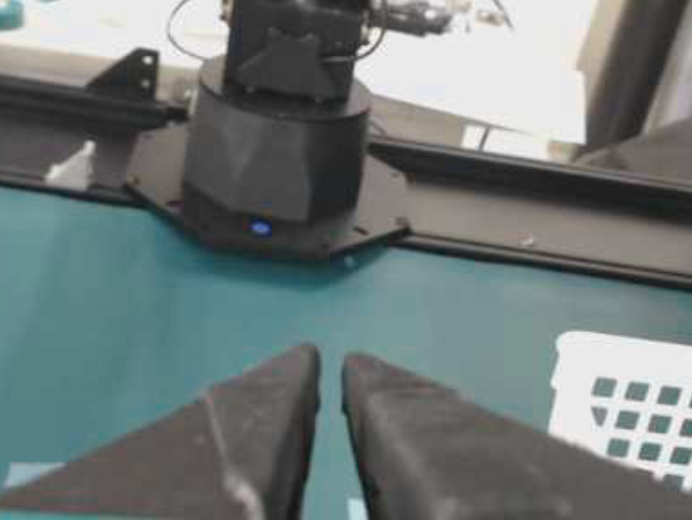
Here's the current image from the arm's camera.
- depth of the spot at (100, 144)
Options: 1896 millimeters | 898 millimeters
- 898 millimeters
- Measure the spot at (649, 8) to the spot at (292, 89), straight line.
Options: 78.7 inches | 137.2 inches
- 78.7 inches
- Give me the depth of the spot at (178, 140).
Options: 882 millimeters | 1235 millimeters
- 882 millimeters
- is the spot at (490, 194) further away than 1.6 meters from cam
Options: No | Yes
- No
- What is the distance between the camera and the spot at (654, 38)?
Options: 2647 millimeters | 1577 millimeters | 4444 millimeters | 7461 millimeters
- 2647 millimeters
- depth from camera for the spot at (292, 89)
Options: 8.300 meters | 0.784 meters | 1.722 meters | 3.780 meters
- 0.784 meters
